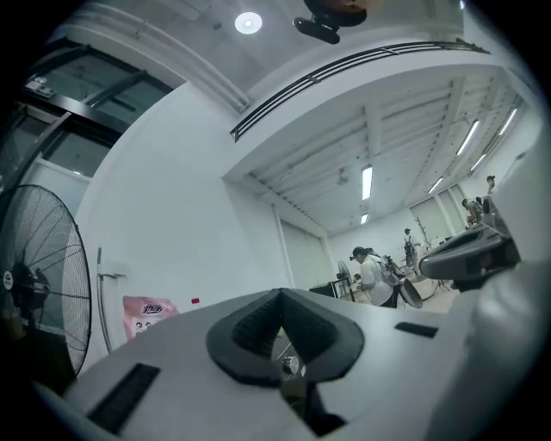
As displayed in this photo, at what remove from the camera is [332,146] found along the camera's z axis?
1657mm

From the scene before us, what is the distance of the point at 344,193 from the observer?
289.1 centimetres

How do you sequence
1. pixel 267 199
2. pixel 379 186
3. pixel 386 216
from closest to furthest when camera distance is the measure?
pixel 267 199 < pixel 379 186 < pixel 386 216

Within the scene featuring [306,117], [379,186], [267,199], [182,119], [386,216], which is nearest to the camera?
[306,117]

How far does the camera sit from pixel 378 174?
2351 millimetres

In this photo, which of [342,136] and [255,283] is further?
[342,136]

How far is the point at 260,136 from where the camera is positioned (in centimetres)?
126.3

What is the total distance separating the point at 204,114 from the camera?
5.303 feet

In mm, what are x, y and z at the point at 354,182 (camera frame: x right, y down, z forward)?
(1690, -863, 2525)

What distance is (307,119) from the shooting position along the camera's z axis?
41.46 inches

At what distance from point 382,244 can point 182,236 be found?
573.8cm

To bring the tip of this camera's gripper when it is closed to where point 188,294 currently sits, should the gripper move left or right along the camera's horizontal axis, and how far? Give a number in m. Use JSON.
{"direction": "left", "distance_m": 0.638}

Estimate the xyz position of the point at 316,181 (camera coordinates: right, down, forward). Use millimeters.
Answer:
(751, -765, 2341)

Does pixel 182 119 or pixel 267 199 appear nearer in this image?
pixel 182 119

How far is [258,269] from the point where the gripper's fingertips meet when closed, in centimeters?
147.0

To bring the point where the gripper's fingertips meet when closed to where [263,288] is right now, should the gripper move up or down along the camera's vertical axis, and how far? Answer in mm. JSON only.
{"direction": "down", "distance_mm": 715}

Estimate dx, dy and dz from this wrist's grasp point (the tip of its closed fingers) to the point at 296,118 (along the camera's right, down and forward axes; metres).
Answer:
(0.181, -1.034, 0.926)

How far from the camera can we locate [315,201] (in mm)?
2998

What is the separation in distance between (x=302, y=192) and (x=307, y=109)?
1690 mm

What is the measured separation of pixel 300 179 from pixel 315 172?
0.924 feet

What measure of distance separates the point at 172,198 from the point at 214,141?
4.016 ft

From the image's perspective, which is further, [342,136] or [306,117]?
[342,136]

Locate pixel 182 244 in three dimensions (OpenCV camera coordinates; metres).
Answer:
(-0.723, 0.173, 0.859)

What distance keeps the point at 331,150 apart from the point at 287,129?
0.920 m

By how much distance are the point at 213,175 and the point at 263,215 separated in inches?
37.41

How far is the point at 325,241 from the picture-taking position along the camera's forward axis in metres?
4.686

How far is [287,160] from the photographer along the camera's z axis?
1.797 meters
